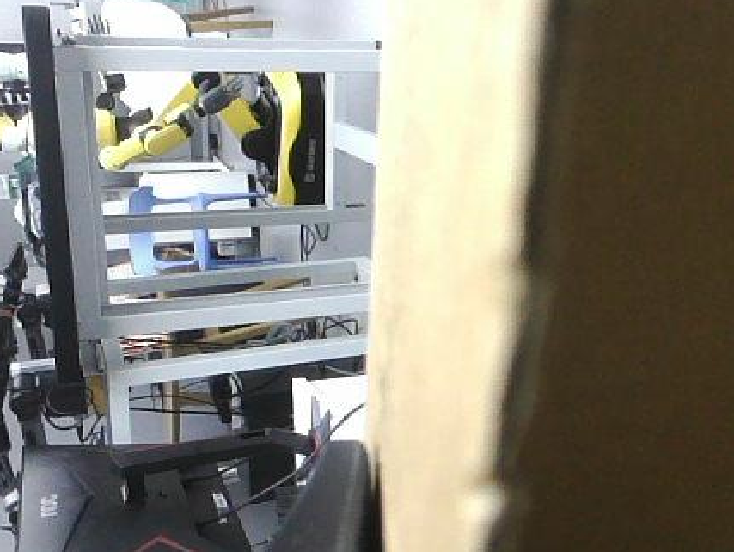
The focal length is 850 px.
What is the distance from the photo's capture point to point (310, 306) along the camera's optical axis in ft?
6.780

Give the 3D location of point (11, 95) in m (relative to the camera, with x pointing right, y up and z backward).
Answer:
(-1.240, 0.631, -3.001)

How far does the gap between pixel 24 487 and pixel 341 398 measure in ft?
1.932

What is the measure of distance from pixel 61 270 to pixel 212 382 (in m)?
0.701

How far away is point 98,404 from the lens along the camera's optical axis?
194.5cm

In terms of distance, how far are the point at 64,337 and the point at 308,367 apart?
0.669m

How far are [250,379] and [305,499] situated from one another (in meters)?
2.127

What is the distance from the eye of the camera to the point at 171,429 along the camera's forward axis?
2458 millimetres

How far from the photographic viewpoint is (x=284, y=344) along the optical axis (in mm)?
2127

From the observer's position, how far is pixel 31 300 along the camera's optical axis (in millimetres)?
2158

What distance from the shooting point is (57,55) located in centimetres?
167.3

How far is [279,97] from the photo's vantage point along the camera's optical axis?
3.413 metres

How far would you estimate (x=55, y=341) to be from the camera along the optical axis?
1.733 metres

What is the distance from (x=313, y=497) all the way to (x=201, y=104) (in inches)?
127.82

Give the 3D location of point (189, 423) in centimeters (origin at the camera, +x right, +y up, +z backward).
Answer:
(-50.9, -42.6, -245.5)

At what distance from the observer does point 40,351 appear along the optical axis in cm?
212.4

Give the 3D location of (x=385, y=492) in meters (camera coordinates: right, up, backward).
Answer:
(0.002, -0.026, -0.104)
